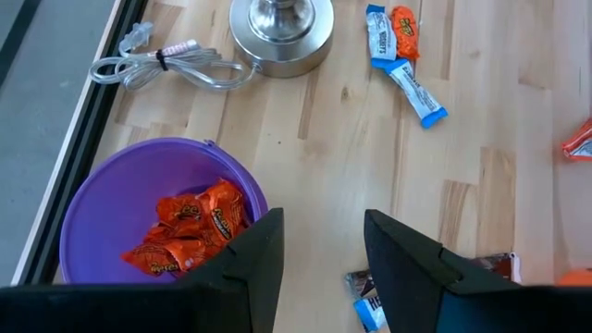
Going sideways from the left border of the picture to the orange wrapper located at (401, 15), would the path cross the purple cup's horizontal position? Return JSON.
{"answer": "yes"}
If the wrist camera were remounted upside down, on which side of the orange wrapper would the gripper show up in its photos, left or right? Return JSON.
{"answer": "right"}
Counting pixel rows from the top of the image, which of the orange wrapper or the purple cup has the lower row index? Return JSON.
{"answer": "the orange wrapper"}
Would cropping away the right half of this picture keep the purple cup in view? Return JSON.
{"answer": "yes"}
